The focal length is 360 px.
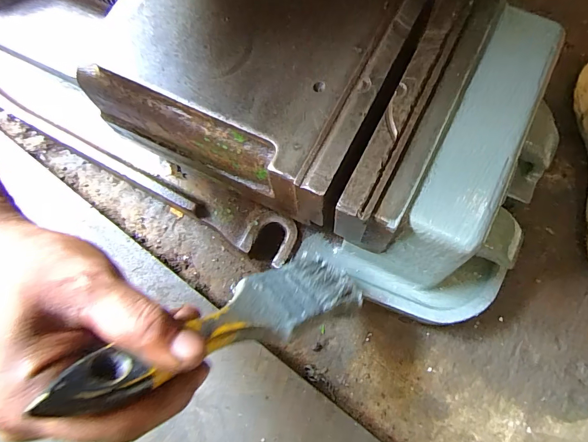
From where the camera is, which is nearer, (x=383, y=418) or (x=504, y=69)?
(x=504, y=69)

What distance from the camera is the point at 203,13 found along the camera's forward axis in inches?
10.14

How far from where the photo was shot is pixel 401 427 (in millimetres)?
288

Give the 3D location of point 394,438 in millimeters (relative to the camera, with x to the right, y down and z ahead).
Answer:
(82, 178, 286)

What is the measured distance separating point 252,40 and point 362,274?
19.4 centimetres

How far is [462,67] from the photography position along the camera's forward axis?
0.23 metres

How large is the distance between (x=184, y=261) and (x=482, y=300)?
26.1 cm

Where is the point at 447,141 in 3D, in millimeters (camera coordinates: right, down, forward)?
(94, -48, 217)

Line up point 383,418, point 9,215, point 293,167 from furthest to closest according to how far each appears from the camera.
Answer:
point 383,418
point 293,167
point 9,215

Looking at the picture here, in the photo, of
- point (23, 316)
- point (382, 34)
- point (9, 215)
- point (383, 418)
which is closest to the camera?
point (23, 316)

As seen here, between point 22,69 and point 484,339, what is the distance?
56.0cm

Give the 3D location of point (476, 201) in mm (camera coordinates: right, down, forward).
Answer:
(105, -11, 204)

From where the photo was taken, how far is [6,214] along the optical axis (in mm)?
171

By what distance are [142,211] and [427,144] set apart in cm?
27.7

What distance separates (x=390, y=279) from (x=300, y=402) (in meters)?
0.12

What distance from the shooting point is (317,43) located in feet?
0.79

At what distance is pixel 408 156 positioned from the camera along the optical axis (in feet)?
0.69

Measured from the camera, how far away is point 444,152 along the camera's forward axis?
215 mm

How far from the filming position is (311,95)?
0.755ft

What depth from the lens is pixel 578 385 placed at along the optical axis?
0.943 feet

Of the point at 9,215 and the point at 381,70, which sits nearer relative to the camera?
the point at 9,215

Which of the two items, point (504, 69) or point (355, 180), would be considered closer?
point (355, 180)

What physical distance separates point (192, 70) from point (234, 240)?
0.14 metres
